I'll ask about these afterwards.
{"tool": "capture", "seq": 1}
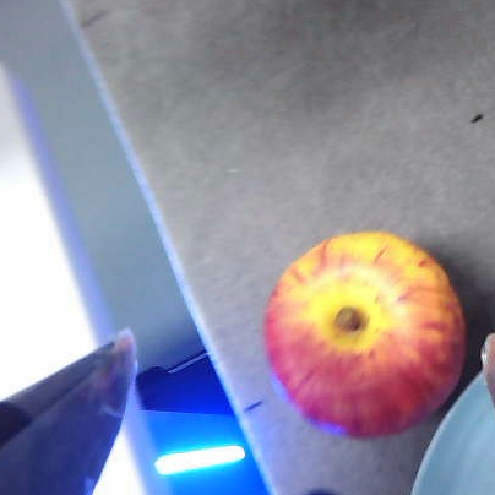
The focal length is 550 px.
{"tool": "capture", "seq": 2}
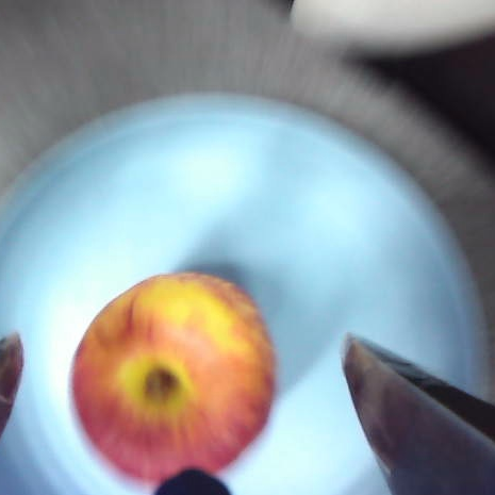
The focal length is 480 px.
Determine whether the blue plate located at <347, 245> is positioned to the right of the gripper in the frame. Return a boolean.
True
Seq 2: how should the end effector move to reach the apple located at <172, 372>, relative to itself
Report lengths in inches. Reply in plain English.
Head 0.1 inches left, 0.3 inches down and 0.0 inches back.
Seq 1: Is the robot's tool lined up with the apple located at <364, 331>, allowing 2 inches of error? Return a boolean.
True
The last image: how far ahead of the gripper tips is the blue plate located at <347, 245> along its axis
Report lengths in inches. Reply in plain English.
That'd be 2.9 inches.
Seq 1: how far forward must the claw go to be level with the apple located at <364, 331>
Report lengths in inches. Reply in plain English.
Around 1.6 inches forward.
